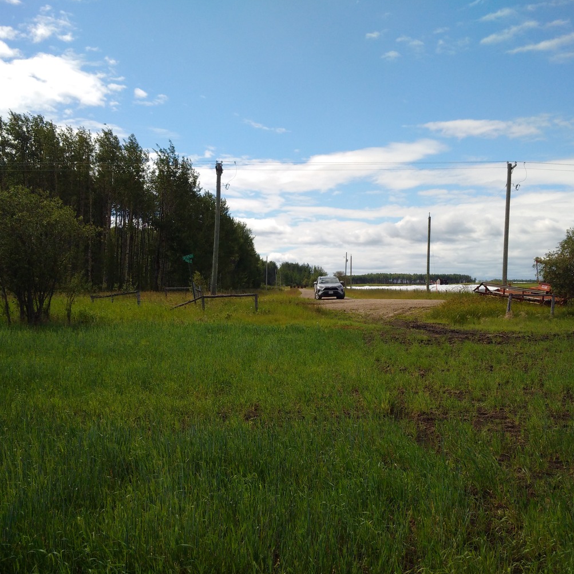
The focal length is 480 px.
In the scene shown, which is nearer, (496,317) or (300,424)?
(300,424)

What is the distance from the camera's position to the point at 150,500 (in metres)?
3.49

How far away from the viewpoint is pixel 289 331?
1461 centimetres

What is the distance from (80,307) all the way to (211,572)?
19688mm

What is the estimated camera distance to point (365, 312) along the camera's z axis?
23627 mm

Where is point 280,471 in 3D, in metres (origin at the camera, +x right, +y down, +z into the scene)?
(-0.06, 1.55, 3.97)

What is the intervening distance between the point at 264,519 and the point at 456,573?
1221mm

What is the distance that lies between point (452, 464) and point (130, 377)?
5409mm

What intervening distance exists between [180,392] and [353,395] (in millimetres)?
2569

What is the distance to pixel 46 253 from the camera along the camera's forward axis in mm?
14944

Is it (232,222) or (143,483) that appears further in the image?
(232,222)

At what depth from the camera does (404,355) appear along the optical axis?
10.3m

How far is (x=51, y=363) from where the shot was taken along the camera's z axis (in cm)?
870

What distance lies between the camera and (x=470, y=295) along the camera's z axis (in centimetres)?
2605

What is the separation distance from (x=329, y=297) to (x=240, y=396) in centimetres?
2875

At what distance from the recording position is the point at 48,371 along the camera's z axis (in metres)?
8.01

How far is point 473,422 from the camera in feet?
18.8

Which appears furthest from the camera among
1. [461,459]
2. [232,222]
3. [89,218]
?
[232,222]

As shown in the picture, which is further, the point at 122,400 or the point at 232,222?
the point at 232,222

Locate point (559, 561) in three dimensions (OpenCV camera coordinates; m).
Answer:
(1.62, 1.63, 2.82)

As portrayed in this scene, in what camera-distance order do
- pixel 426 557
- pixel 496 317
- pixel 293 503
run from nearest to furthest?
pixel 426 557 → pixel 293 503 → pixel 496 317

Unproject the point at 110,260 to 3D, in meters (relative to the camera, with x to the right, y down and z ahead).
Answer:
(-17.53, -2.67, 47.30)

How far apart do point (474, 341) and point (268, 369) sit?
6908 millimetres
